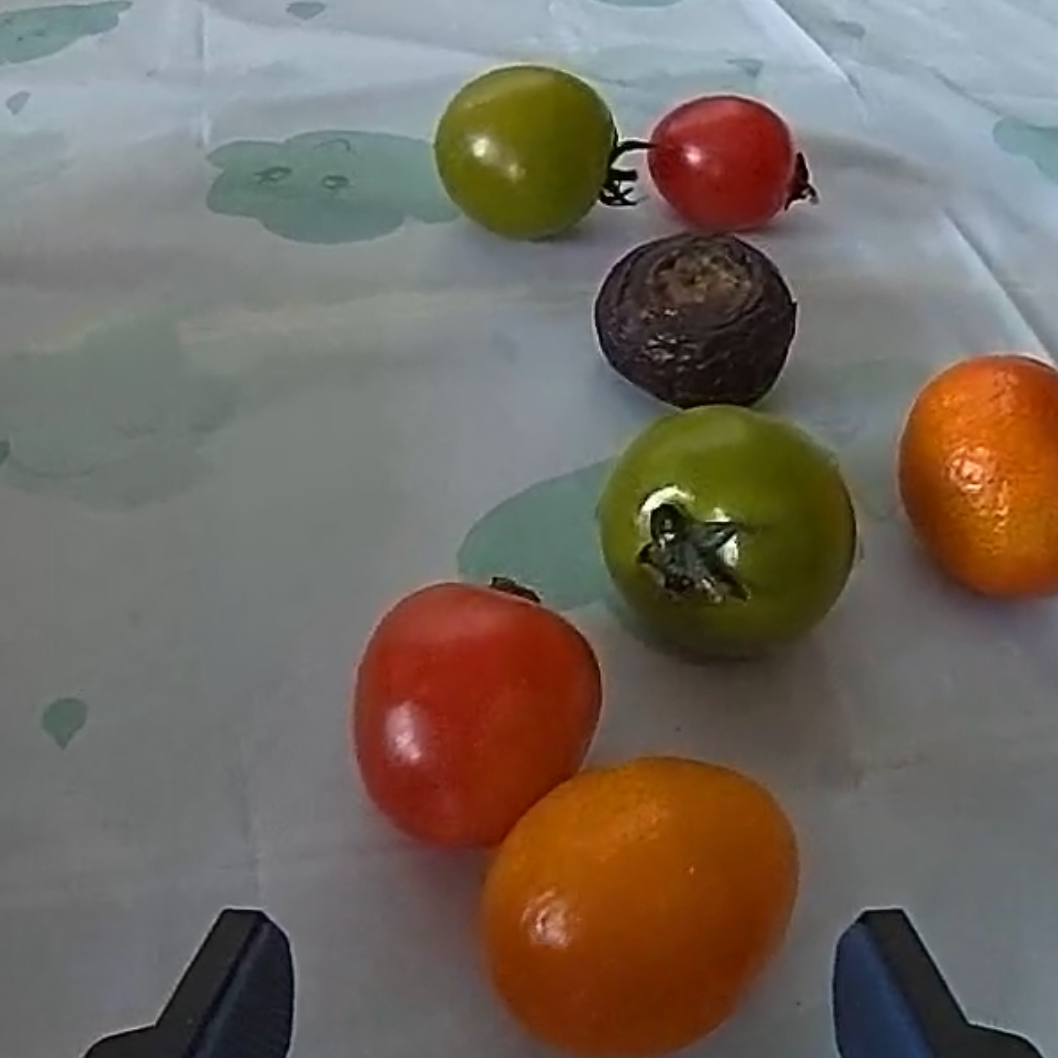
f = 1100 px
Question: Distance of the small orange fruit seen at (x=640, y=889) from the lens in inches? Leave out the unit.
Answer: 4.6

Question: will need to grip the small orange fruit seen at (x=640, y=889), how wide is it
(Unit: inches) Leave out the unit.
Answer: 1.3

